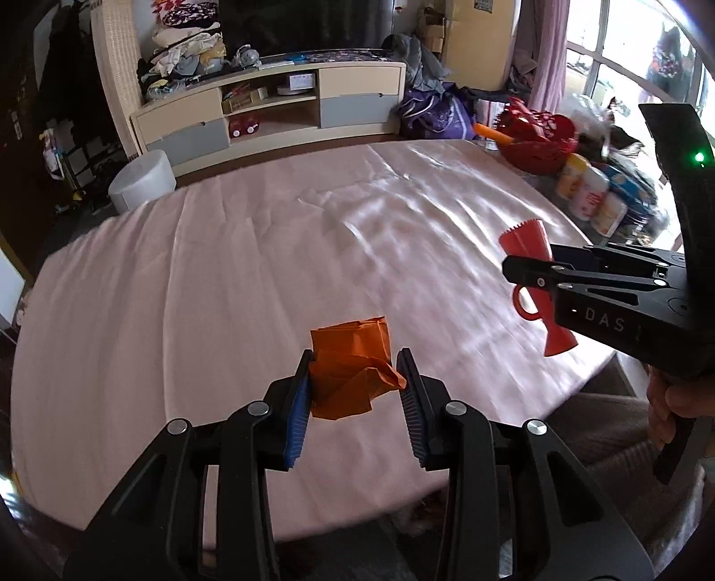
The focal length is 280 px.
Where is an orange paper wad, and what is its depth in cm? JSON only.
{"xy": [353, 371], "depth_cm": 9.8}
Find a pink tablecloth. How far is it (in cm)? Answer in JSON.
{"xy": [233, 268], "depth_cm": 29.2}
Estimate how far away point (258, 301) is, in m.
0.267
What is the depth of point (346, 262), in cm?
30.3
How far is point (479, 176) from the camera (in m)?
0.435
